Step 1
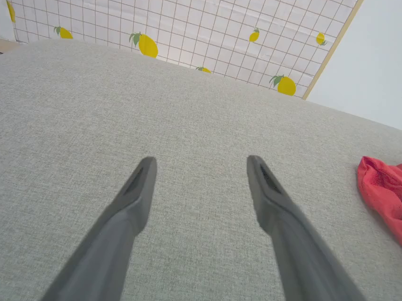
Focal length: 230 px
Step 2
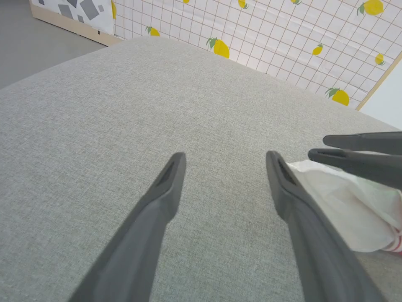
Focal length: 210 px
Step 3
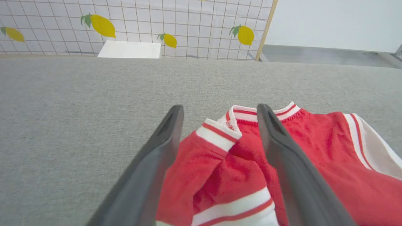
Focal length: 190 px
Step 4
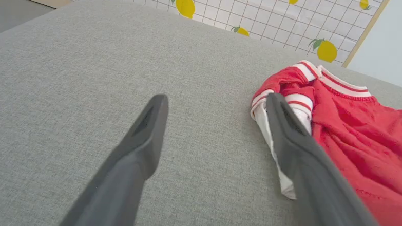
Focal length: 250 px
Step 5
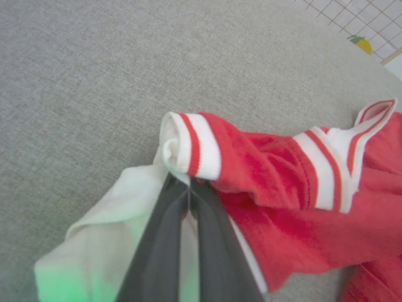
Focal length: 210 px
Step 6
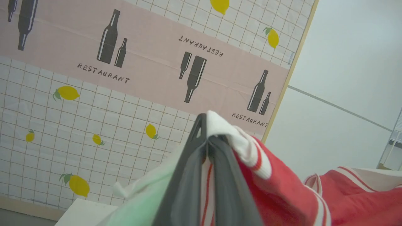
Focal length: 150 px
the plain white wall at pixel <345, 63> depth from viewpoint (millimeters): 877
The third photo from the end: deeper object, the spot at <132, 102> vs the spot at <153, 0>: spot at <153, 0>
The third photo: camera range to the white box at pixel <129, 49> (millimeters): 740
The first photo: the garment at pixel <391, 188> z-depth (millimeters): 254
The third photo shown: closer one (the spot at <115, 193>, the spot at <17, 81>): spot at <115, 193>
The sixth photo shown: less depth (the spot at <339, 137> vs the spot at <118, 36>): spot at <118, 36>
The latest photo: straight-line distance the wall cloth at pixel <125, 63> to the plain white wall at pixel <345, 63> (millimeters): 1187
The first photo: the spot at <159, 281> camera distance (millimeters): 153
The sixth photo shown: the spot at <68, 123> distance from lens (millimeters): 534
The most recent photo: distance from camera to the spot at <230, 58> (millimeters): 587
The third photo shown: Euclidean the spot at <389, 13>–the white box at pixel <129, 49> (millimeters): 1470
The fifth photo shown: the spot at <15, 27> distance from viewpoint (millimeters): 117
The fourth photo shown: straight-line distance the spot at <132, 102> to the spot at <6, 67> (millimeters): 147
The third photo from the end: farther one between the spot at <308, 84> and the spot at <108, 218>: spot at <308, 84>
